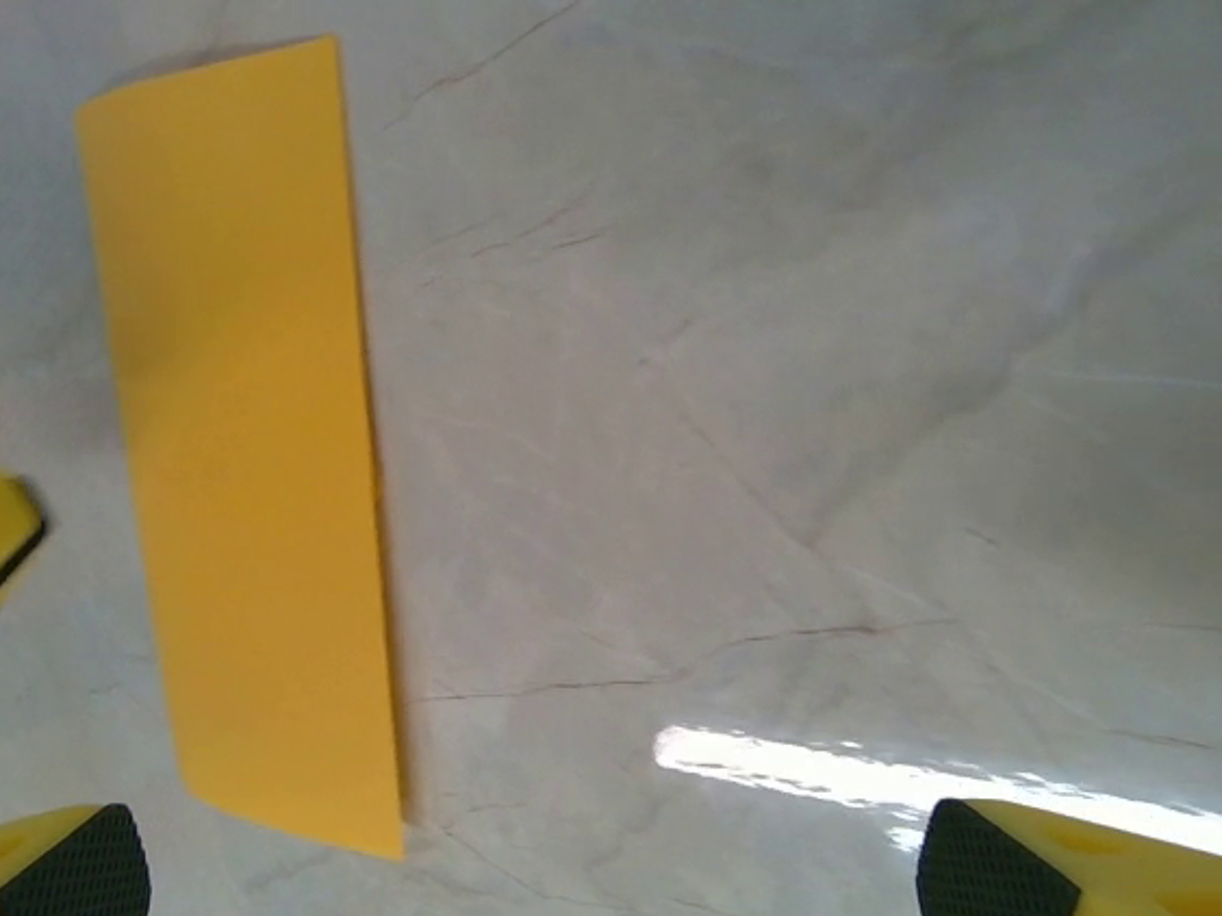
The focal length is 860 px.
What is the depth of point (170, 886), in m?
0.320
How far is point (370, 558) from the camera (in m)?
0.206
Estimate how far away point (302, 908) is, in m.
0.265
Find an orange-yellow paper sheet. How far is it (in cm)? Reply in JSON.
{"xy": [215, 168], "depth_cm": 20.4}
